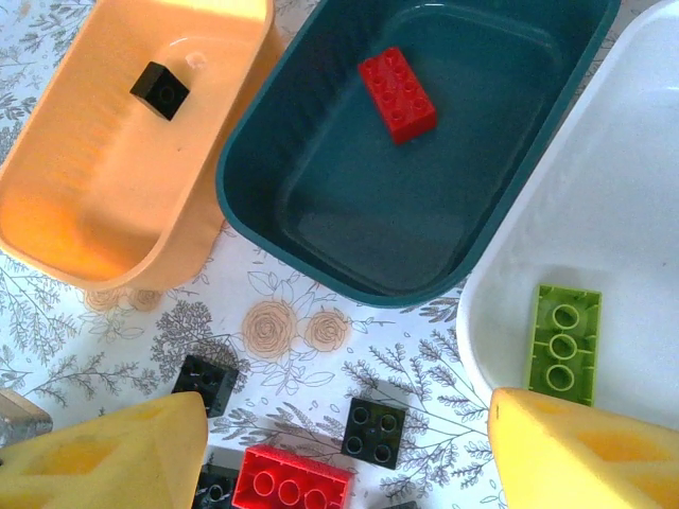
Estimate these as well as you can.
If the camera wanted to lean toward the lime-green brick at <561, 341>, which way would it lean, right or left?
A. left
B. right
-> B
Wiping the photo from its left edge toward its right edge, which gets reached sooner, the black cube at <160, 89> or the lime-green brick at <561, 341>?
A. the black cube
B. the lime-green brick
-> A
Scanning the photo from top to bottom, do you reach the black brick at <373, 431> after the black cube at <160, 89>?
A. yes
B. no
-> A
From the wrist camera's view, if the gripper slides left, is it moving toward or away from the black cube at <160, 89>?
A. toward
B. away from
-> A
